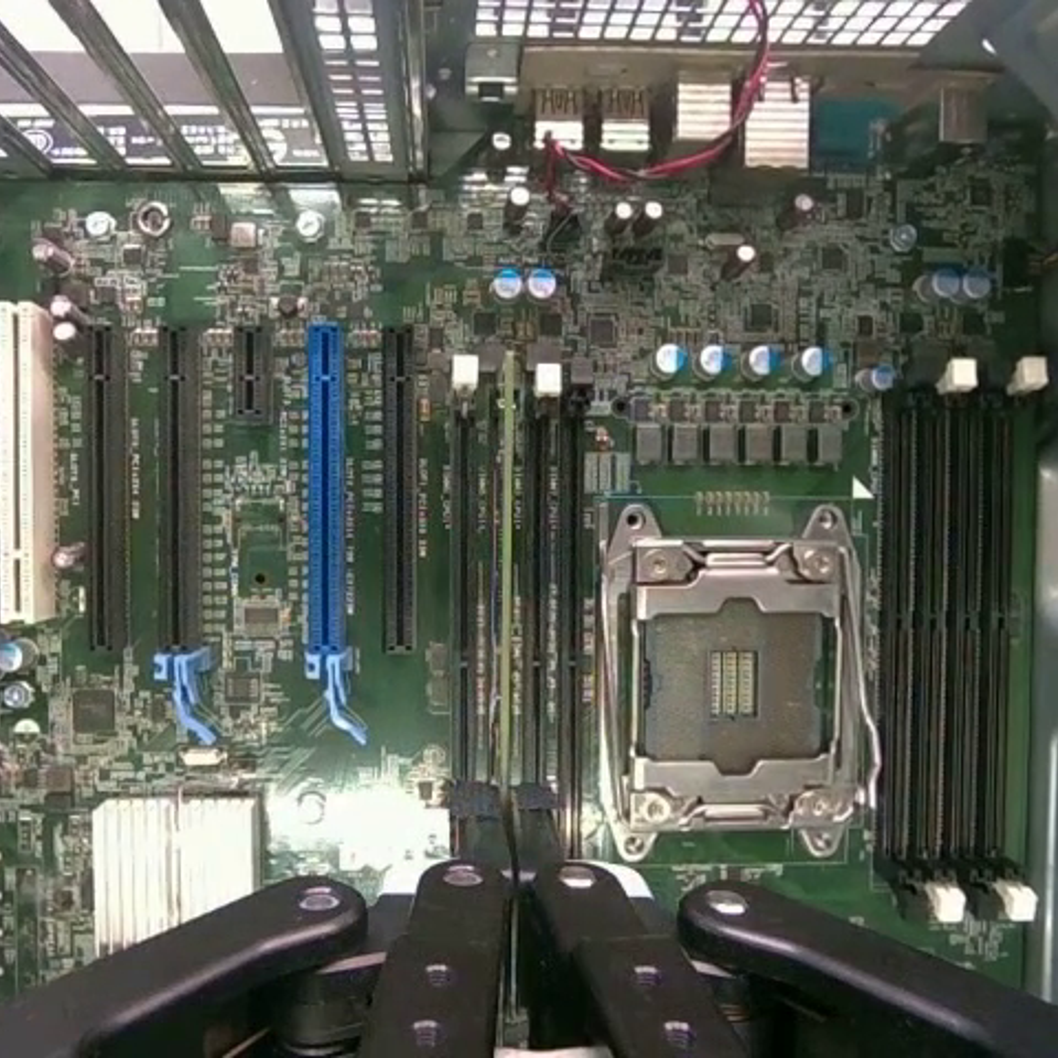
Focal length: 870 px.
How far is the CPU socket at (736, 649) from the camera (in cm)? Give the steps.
Actual span ≈ 8.4 cm
Endpoints: (734, 538), (740, 827)
Apparent span = sqrt((740 - 734)^2 + (827 - 538)^2) = 289 px
Distance from the camera = focal length * actual span / apparent span = 870 * 8.4 / 289 = 25.3 cm
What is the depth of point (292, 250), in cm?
24.7
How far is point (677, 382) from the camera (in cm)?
25.0
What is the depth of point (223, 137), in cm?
22.0
